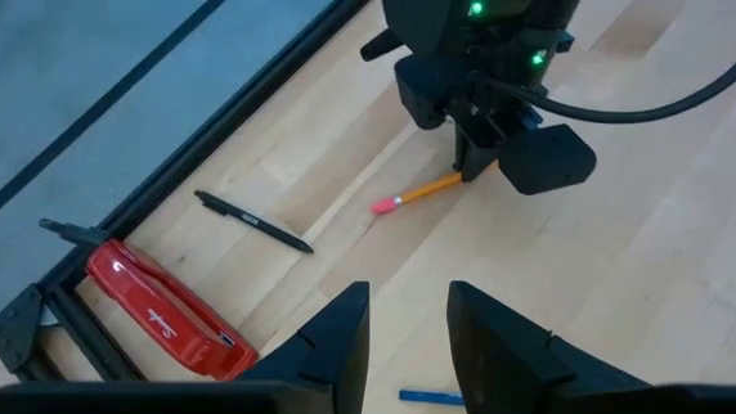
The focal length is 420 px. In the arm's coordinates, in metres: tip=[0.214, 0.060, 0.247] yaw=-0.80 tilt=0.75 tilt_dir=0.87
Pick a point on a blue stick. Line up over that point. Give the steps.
Blue stick: pixel (431, 397)
Going straight down, the gripper lands at: (411, 377)
Gap right in the picture ≈ 0.016 m
Gap up in the picture ≈ -0.017 m
Picture right, in the arm's axes = (cos(yaw), sin(yaw)) = (cos(-0.80), sin(-0.80)) = (0.697, -0.717)
Picture up, in the arm's axes = (-sin(yaw), cos(yaw)) = (0.717, 0.697)
Move = gap right × picture right + gap up × picture up = 0.016 × (0.697, -0.717) + (-0.017) × (0.717, 0.697) = (-0.001, -0.023) m
New position = tip + move = (0.214, 0.060) + (-0.001, -0.023) = (0.213, 0.037) m
Length of the move = √((-0.001)² + (-0.023)²) = 0.023 m
Lined up before the move (within 0.02 m)? 0.023 ≥ 0.02, so no
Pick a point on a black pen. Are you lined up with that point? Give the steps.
Black pen: pixel (254, 223)
Going straight down, the gripper lands at: (411, 377)
Gap right in the picture ≈ -0.151 m
Gap up in the picture ≈ 0.146 m
Picture right, in the arm's axes = (cos(yaw), sin(yaw)) = (cos(-0.80), sin(-0.80)) = (0.697, -0.717)
Picture up, in the arm's axes = (-sin(yaw), cos(yaw)) = (0.717, 0.697)
Move = gap right × picture right + gap up × picture up = -0.151 × (0.697, -0.717) + 0.146 × (0.717, 0.697) = (-0.001, 0.210) m
New position = tip + move = (0.214, 0.060) + (-0.001, 0.210) = (0.213, 0.270) m
Length of the move = √((-0.001)² + 0.210²) = 0.210 m
Lined up (within 0.02 m)? 0.210 ≥ 0.02, so no
